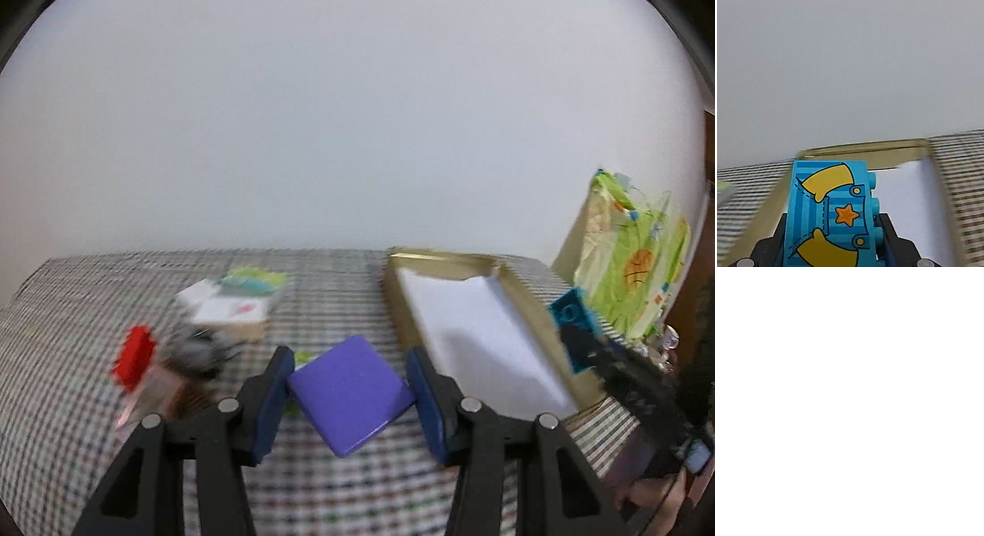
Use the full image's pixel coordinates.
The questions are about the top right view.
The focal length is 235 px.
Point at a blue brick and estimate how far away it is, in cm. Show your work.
Position in the image: (829, 224)
Endpoints: (786, 226), (881, 228)
Span in the image = √((881 − 786)² + (228 − 226)²) = 95 px
Real span ≈ 4.2 cm
Distance from the camera = focal length × real span / span in the image = 235 × 4.2 / 95 = 10.4 cm
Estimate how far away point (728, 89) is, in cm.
41.1
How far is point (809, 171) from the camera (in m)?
0.12
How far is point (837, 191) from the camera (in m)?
0.11
